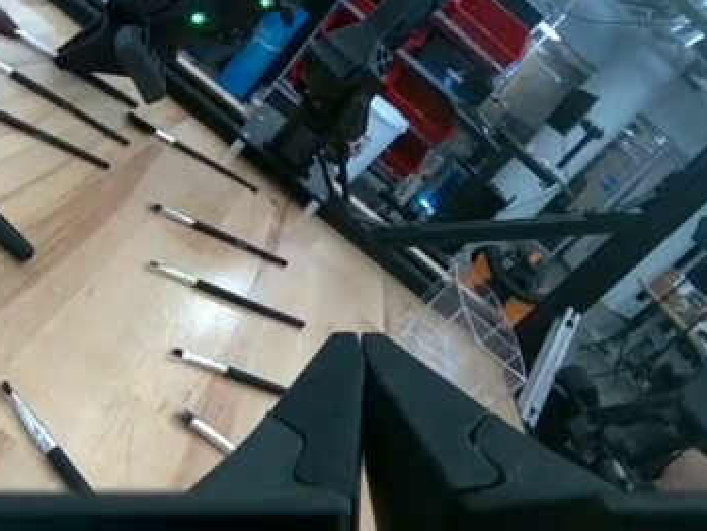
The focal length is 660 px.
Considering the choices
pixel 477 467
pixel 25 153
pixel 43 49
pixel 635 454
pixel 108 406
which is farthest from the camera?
pixel 635 454

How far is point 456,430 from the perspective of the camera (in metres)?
0.073

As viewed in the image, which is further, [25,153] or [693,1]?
[693,1]

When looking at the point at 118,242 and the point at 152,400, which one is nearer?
the point at 152,400

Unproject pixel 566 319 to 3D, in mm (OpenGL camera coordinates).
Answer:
(245, -62, -782)

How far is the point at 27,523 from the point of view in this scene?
0.109ft

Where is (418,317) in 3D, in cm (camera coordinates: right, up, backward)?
(6.9, -5.6, -72.6)

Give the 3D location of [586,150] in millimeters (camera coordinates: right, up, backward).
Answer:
(1310, 650, -3805)

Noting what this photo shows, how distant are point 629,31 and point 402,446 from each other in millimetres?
4361

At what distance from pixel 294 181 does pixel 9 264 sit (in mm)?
428

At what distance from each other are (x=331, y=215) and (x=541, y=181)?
3048 mm

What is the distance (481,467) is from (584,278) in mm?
756

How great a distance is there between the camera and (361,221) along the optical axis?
2.500 ft

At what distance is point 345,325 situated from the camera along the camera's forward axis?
1.884ft

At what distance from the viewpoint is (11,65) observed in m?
0.489

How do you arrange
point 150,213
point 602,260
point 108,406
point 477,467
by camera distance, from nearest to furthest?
1. point 477,467
2. point 108,406
3. point 150,213
4. point 602,260

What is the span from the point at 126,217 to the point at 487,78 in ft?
11.068

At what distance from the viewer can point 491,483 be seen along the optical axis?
0.202 ft

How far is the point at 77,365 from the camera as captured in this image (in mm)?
310

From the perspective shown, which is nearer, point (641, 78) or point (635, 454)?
point (635, 454)

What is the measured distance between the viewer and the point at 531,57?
3606mm

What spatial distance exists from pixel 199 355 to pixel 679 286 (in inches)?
183.92

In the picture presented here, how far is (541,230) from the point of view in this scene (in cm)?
76.9
